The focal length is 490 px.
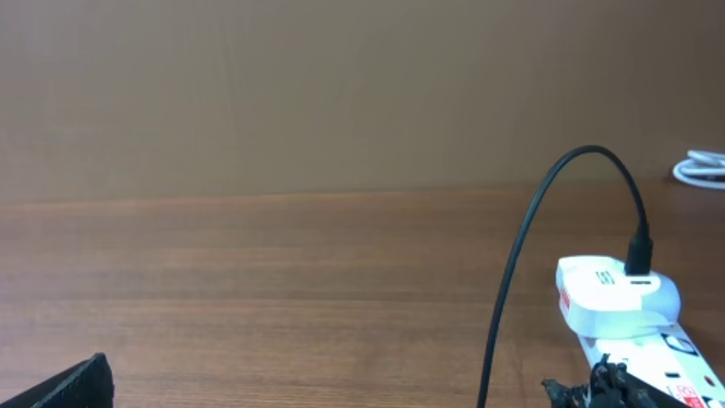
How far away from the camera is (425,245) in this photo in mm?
501

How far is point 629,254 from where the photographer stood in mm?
331

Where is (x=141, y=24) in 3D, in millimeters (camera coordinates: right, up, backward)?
(-263, 212, -571)

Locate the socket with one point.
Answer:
(621, 298)

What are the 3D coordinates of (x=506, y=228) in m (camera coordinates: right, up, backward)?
(0.151, -0.026, -0.518)

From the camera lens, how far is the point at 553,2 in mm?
532

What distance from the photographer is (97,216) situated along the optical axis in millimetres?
626

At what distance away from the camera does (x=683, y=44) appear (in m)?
0.54

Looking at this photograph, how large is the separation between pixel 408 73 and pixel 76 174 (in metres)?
0.47

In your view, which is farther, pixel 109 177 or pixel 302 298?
pixel 109 177

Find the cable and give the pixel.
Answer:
[497, 312]

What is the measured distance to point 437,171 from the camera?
2.055 feet

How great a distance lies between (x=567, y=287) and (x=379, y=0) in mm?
369

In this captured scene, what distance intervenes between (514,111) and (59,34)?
558mm

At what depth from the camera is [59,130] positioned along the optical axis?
2.096ft

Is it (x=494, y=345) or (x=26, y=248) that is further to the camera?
(x=26, y=248)

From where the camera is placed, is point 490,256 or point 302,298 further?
point 490,256

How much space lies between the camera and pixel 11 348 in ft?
1.30

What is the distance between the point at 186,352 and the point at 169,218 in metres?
0.27
